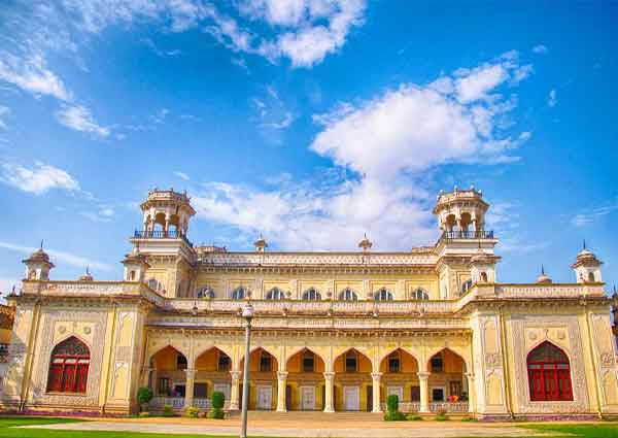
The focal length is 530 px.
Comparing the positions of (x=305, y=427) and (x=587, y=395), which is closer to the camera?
(x=305, y=427)

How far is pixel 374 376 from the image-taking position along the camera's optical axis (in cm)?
3534

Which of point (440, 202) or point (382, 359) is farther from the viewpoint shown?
point (440, 202)

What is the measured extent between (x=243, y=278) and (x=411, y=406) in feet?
58.7

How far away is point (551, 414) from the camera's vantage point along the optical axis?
32250 mm

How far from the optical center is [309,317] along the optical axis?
121 feet

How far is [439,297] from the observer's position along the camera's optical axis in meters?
44.0

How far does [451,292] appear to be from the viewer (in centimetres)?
4172

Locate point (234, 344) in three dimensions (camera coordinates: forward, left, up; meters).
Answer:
(36.38, 5.12, -8.62)

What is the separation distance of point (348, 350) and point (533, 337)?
478 inches

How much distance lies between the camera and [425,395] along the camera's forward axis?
113 feet

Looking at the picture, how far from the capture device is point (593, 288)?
34750 mm

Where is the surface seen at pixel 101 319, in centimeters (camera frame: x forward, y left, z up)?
(3534, 1383, -673)

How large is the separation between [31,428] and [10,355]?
14.1 m

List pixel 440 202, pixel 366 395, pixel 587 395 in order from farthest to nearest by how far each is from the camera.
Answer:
pixel 440 202 > pixel 366 395 > pixel 587 395

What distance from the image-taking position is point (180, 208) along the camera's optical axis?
47031mm

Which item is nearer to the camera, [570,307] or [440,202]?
[570,307]

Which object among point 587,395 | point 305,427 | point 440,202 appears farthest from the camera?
point 440,202

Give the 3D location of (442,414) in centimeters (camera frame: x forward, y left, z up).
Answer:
(3350, -842, -1236)

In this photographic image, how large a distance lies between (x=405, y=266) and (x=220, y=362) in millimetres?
16992

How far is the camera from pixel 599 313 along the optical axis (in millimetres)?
33938

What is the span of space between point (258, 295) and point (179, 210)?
1032cm

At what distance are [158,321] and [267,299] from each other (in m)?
8.86
